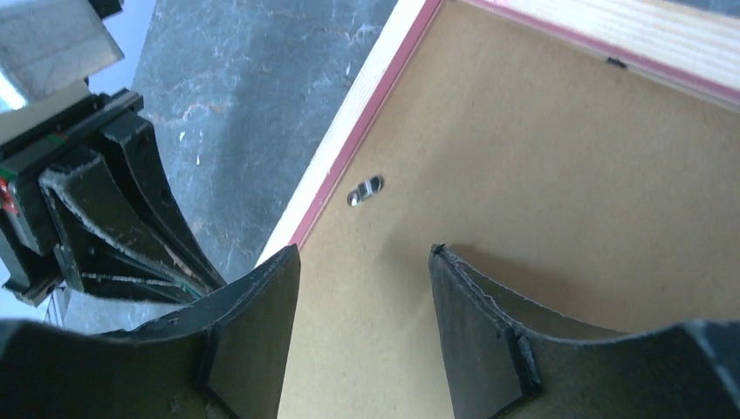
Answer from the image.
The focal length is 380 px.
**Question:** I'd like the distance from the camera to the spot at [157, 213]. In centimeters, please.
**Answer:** 19.0 centimeters

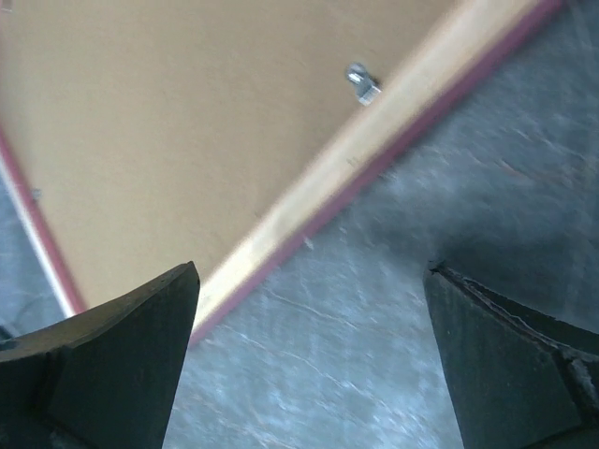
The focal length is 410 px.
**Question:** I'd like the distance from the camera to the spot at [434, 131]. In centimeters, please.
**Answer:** 14.0 centimeters

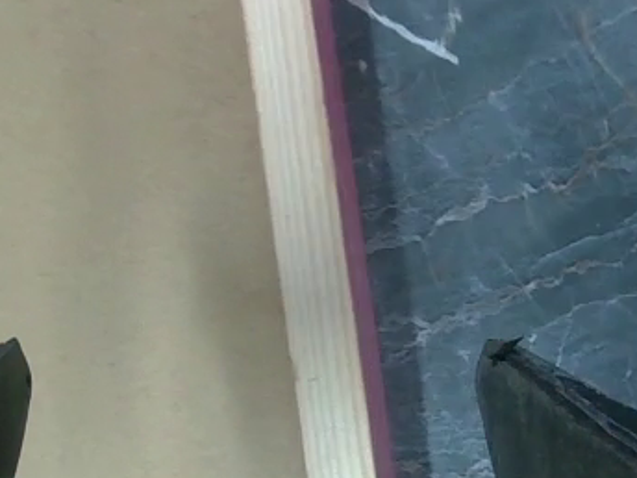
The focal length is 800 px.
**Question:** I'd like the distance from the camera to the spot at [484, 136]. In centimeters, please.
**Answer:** 18.1 centimeters

